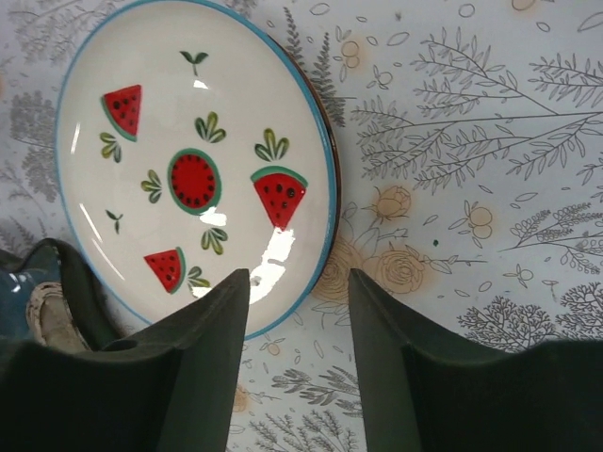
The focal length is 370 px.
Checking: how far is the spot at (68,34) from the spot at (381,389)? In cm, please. 31.5
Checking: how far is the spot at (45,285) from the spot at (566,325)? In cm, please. 39.6
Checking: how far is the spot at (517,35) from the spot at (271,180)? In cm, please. 13.5
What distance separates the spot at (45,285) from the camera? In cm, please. 33.5
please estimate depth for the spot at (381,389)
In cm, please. 8.8
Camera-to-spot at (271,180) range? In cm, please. 20.8
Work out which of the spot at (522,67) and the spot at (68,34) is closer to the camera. spot at (522,67)
